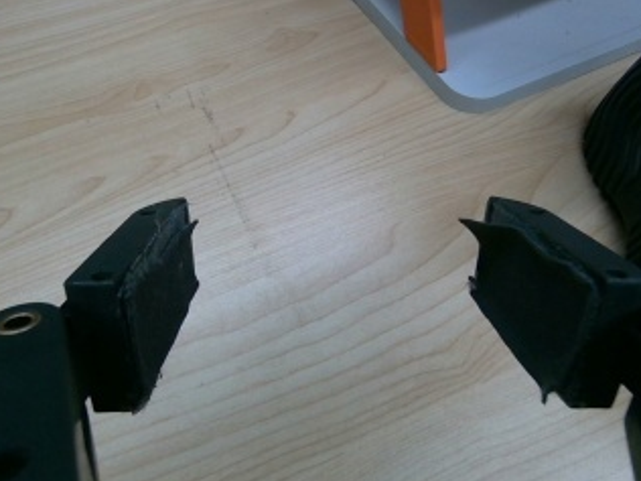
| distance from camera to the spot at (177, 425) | 0.18 m. |
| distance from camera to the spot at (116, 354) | 0.07 m. |
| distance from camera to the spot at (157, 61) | 0.29 m. |
